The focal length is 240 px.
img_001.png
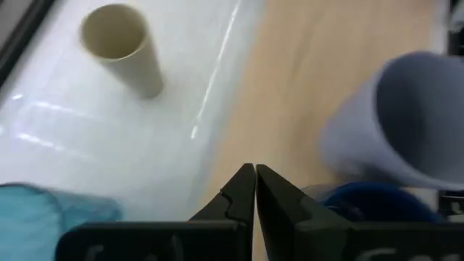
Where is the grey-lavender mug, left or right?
Right.
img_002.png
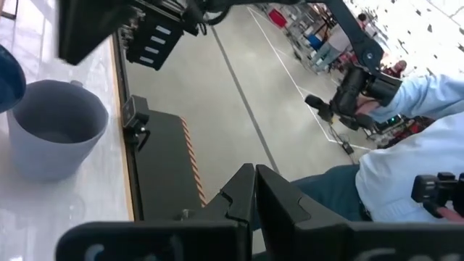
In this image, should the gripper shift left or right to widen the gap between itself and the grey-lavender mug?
Right.
